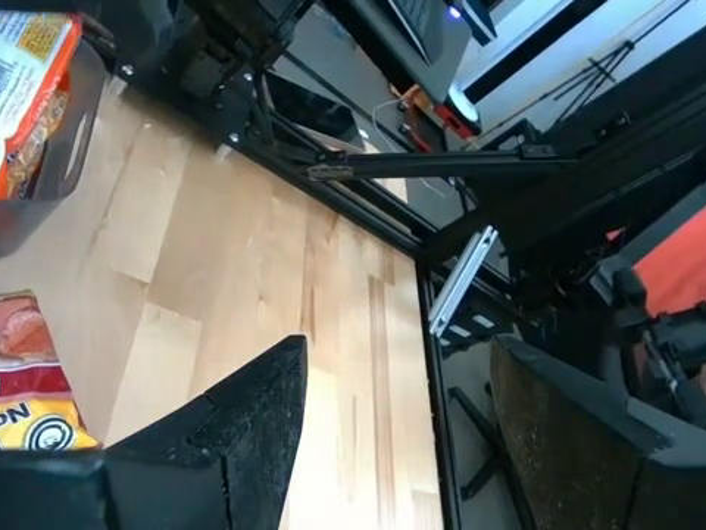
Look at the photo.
[request] In terms of distance to the camera, which is greater: the surface at x=649, y=421 or the surface at x=478, y=94?
[reply] Farther: the surface at x=478, y=94
[request] What is the direct line distance between the surface at x=618, y=412 and the surface at x=333, y=227?
[reply] roughly 0.501 metres
[request] Work out which of the surface at x=38, y=134 and the surface at x=333, y=227 is closer to the camera.
[reply] Going with the surface at x=38, y=134.
[request] How do the surface at x=618, y=412 and the surface at x=381, y=273 compare, which is closer to the camera?
[reply] The surface at x=618, y=412, by the look of it.
[request] distance camera the surface at x=109, y=379
[reply] 0.306 metres from the camera.
[request] Estimate, in the real 3D scene, the distance from the surface at x=381, y=273 to the surface at x=649, y=421.
[reply] approx 0.524 metres
[request] How far apart are the surface at x=478, y=94 and the surface at x=109, y=379 in real space, point to point?
[reply] Roughly 3.276 metres in a straight line.
